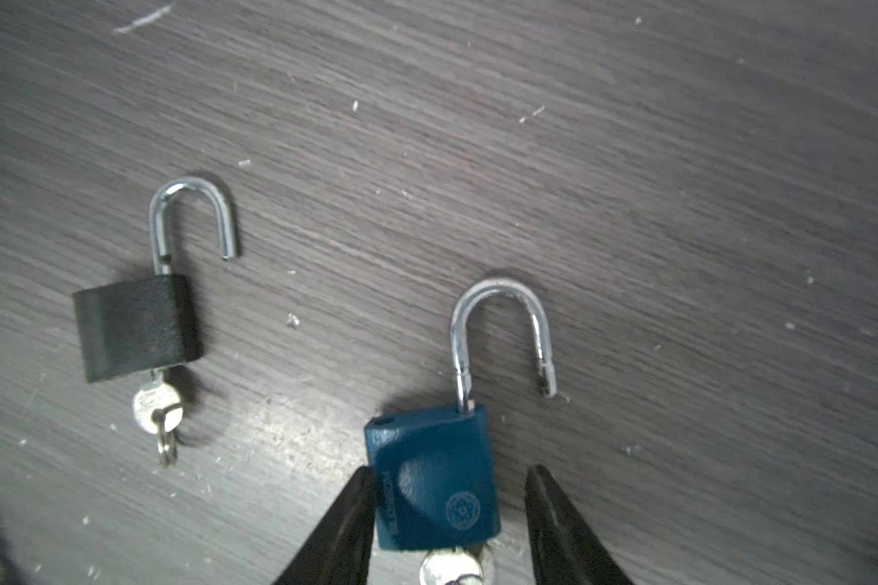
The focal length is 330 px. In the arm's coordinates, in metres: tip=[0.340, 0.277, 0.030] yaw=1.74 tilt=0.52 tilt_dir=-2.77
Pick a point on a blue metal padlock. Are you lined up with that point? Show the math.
Blue metal padlock: pixel (436, 480)
Going straight down, the gripper lands at: (449, 479)
Gap right in the picture ~ -0.004 m
Gap up in the picture ~ 0.000 m
Picture right, in the arm's axes = (cos(yaw), sin(yaw)) = (cos(1.74), sin(1.74)) = (-0.168, 0.986)
Picture up, in the arm's axes = (-sin(yaw), cos(yaw)) = (-0.986, -0.168)
Move = gap right * picture right + gap up * picture up = -0.004 * (-0.168, 0.986) + 0.000 * (-0.986, -0.168) = (0.001, -0.004) m
Goal = tip + move = (0.340, 0.277) + (0.001, -0.004) = (0.341, 0.273) m
Distance to move = sqrt(0.001**2 + (-0.004)**2) = 0.004 m
Lined up (within 0.02 m)? 0.004 < 0.02, so yes
